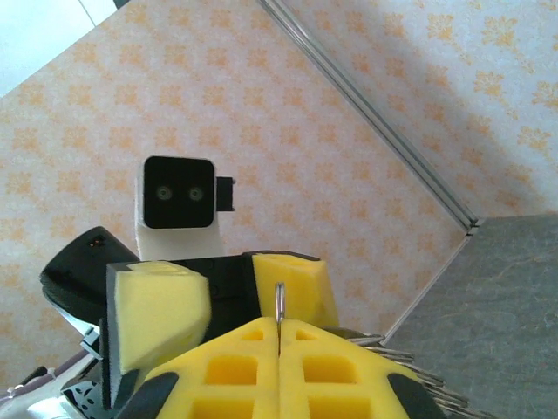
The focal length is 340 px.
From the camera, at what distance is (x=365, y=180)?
84.1 cm

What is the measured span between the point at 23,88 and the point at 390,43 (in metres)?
0.756

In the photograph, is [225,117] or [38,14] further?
[38,14]

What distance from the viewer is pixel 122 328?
4.35 inches

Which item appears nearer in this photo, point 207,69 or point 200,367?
point 200,367

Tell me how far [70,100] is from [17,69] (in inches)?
75.21

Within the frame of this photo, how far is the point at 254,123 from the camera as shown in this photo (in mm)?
797

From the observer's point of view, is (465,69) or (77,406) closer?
(77,406)

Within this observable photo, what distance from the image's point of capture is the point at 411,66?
66.0cm

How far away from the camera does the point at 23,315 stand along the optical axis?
2.238 ft

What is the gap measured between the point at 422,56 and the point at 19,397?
2.477ft

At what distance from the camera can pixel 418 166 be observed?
845 mm

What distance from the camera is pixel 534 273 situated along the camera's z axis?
1.864 feet

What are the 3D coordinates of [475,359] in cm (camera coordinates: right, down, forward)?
(30.0, 23.7, 52.5)

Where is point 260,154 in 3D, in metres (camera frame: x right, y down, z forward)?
(-0.052, -0.122, 0.795)

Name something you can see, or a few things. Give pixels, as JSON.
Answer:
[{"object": "keyring", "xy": [280, 296]}]

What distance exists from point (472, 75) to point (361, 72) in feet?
0.866

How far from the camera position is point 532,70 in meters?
0.497
